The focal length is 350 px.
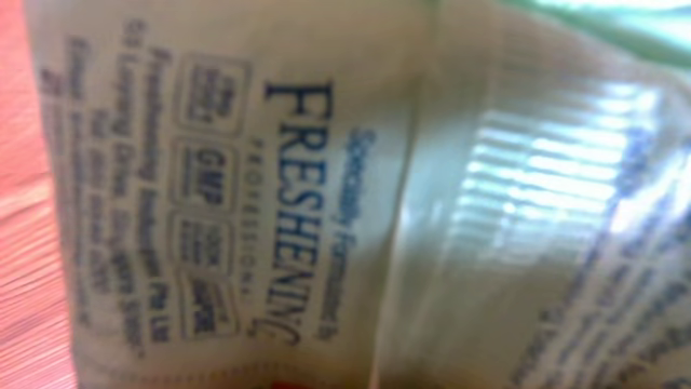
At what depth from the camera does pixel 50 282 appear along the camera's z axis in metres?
0.227

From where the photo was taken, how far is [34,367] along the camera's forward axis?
250 millimetres

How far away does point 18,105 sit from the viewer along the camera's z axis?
0.187m

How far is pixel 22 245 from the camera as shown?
0.216 m

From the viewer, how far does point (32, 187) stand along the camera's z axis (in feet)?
0.668

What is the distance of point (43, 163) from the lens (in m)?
0.199

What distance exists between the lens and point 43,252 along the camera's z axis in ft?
0.718

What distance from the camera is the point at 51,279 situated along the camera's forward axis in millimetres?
226

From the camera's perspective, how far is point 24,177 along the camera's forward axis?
201 millimetres
